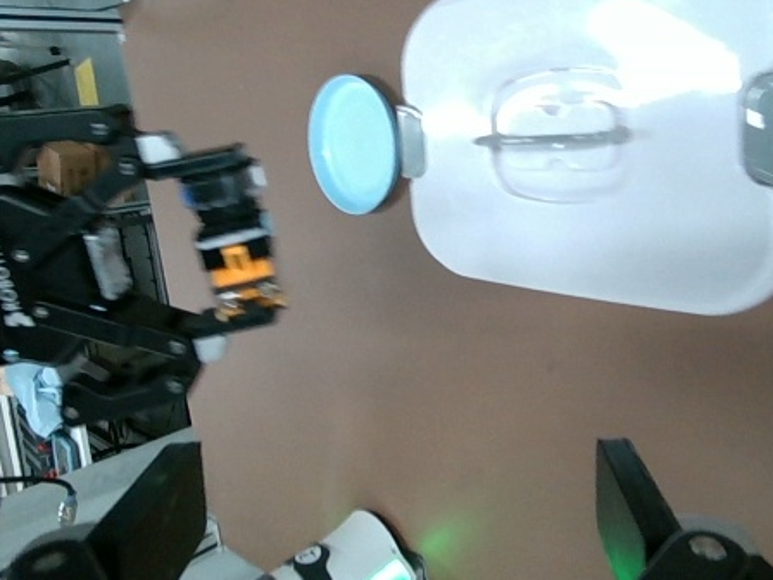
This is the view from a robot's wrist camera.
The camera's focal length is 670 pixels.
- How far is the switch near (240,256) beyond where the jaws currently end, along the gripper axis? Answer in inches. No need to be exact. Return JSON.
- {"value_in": 7}
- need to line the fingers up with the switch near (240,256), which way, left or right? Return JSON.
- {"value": "left"}
